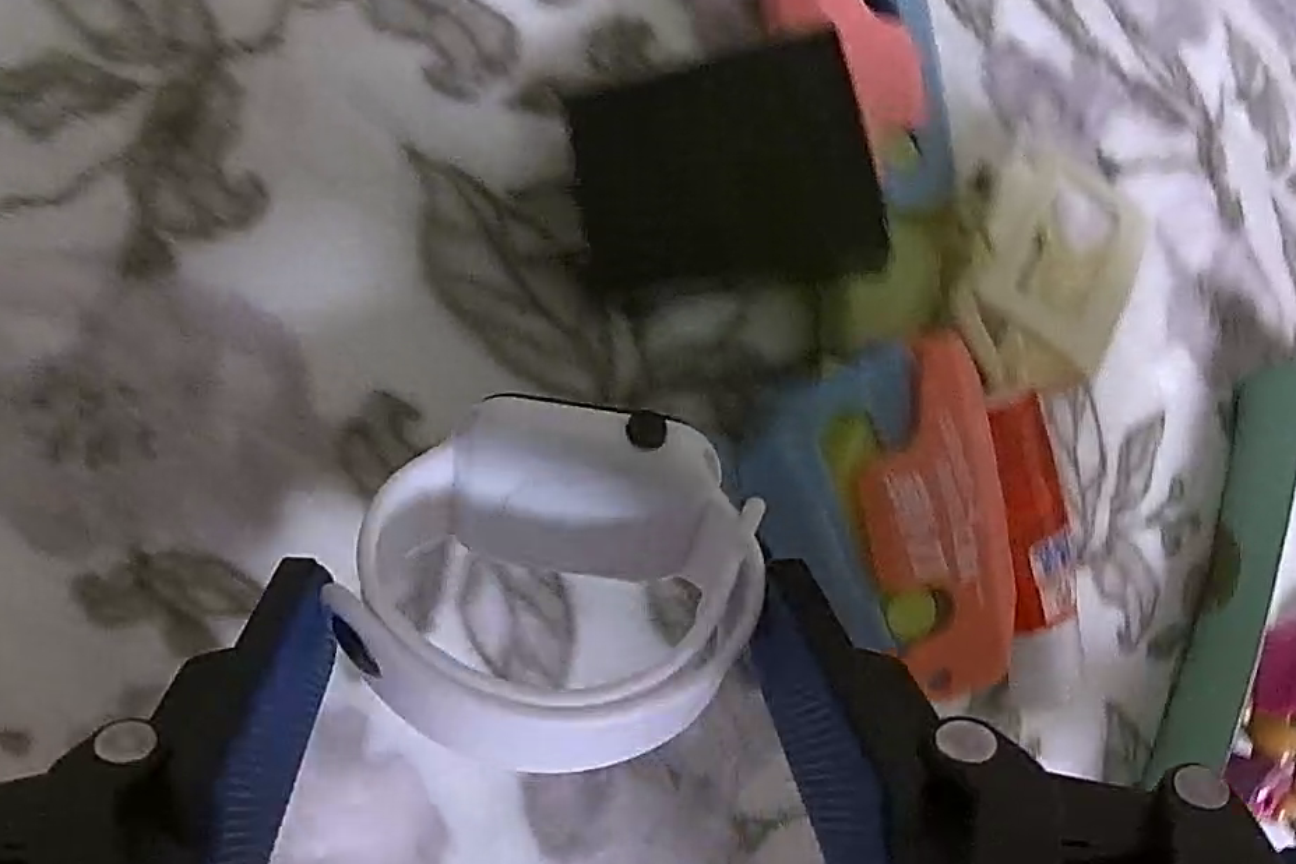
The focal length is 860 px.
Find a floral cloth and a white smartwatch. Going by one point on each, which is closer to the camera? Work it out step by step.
Floral cloth: pixel (7, 36), depth ≈ 14.6 cm
White smartwatch: pixel (542, 483), depth ≈ 12.2 cm
Compare the depths: 12.2 < 14.6
Closer to the camera: white smartwatch
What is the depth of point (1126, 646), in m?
0.177
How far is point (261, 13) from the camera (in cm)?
15.8
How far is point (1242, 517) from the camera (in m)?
0.179
